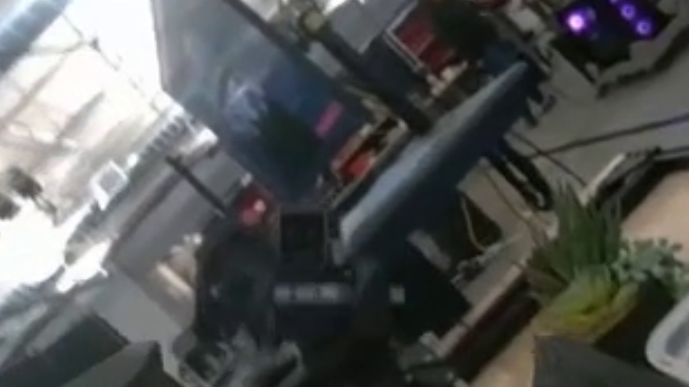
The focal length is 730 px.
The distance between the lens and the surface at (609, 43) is 497.3 cm.
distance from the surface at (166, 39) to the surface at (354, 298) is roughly 91.2 cm
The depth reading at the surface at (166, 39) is 135.4 cm.
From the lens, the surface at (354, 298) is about 59.5 cm away.
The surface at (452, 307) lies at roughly 119.1 cm from the camera.
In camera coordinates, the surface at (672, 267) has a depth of 51.2 cm.
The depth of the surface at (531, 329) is 74.7 cm.
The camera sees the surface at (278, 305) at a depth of 59.4 cm.
